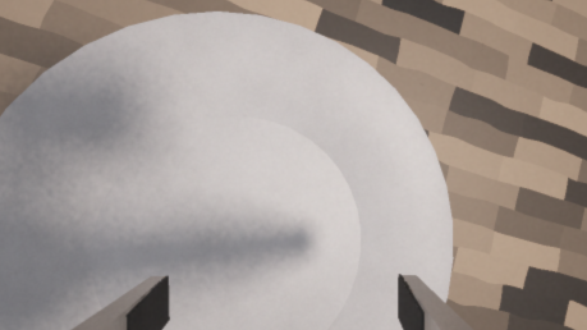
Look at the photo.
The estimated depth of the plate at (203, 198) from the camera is 164 mm.
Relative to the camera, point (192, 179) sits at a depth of 163 mm.
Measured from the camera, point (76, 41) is 156 mm away.
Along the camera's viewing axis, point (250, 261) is 168 mm out.
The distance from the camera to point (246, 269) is 168 mm.
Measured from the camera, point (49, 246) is 150 mm away.
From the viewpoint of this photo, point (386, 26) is 178 mm away.
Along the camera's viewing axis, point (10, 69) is 153 mm out.
